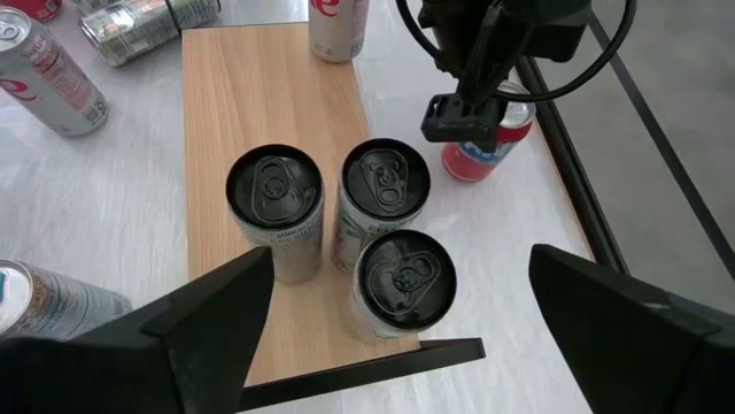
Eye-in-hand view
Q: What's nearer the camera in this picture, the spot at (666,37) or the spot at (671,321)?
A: The spot at (671,321)
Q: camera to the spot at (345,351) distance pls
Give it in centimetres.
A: 32.7 cm
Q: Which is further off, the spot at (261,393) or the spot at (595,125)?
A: The spot at (595,125)
